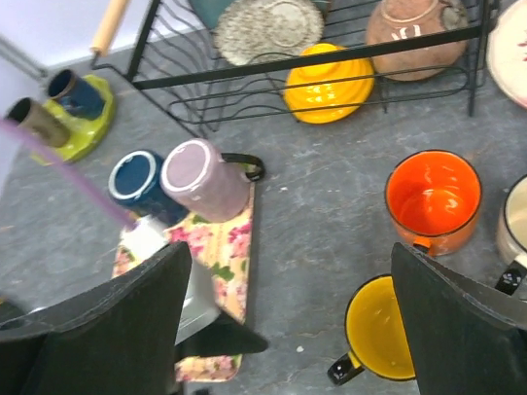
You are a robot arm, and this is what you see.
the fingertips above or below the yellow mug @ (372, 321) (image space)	above
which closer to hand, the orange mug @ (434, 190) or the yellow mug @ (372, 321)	the yellow mug
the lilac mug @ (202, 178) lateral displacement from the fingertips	left: 0.104 meters
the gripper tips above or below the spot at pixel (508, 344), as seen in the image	above
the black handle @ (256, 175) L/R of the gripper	left
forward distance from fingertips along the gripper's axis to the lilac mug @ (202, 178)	0.226 meters
